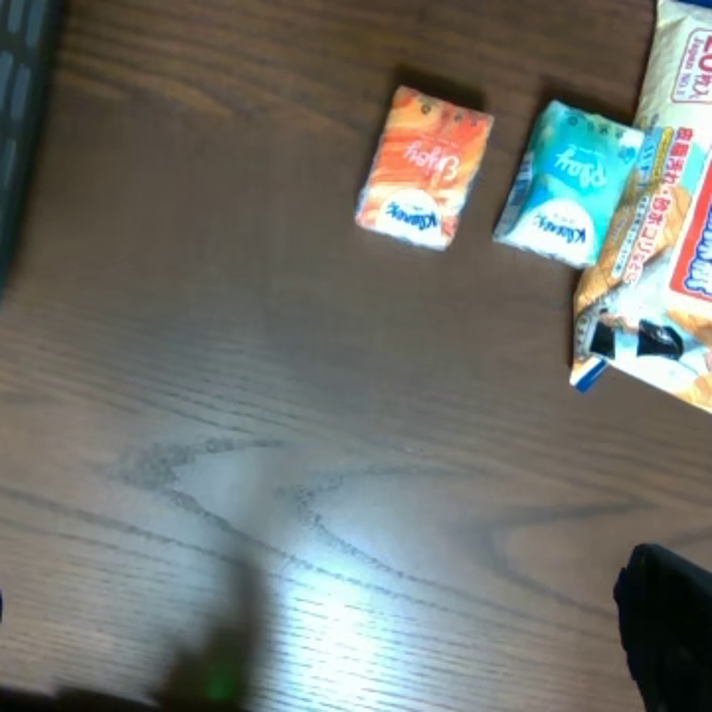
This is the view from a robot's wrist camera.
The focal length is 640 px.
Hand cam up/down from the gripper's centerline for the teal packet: Up.
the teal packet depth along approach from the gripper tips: 27 cm.
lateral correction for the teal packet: Right.
